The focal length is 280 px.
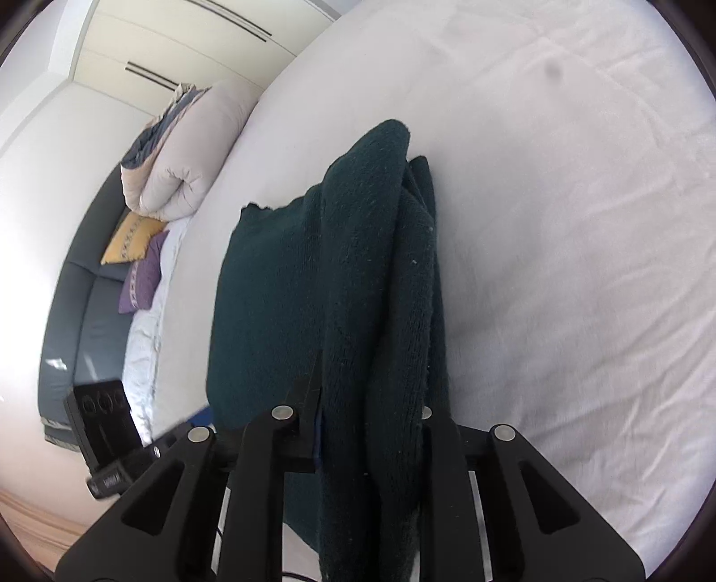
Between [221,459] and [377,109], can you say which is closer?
[221,459]

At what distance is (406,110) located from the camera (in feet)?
0.639

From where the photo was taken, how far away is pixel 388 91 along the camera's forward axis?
0.226 meters

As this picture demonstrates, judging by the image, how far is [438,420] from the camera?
0.077m

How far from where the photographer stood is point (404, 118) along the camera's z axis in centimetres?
19.3

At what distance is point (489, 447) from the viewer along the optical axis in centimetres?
6.2

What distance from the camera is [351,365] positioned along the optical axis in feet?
0.291

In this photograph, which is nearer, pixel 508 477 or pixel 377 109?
pixel 508 477

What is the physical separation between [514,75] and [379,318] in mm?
192

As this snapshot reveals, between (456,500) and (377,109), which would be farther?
(377,109)

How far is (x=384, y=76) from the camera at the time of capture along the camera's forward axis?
24.6 cm

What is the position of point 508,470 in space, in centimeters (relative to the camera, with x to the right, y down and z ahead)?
(3.8, 4.5, 5.0)

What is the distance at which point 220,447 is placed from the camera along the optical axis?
62 millimetres

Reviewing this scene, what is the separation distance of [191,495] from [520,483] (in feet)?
0.248

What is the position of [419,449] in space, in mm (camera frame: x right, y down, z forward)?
(18, 46, 69)

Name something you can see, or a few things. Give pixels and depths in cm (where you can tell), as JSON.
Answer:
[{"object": "rolled duvet", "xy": [188, 152]}, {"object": "yellow pillow", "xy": [132, 237]}, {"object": "white sheet", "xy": [581, 224]}, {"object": "grey headboard", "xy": [71, 303]}, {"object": "purple pillow", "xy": [142, 277]}, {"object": "garment", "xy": [366, 277], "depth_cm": 9.3}]

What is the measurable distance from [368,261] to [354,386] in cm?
4.2
